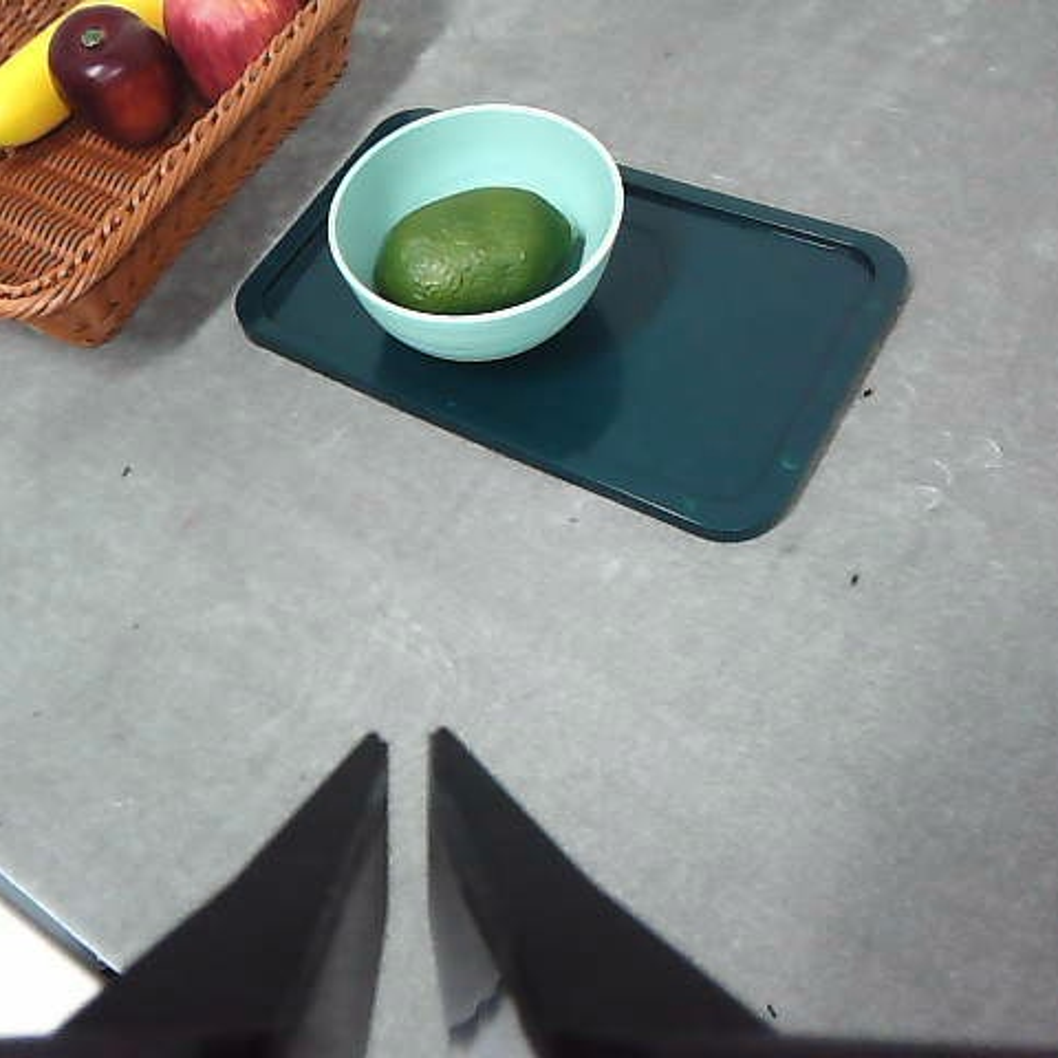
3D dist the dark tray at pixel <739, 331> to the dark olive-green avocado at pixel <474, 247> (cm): 11.9
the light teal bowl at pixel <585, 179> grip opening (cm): 11.7
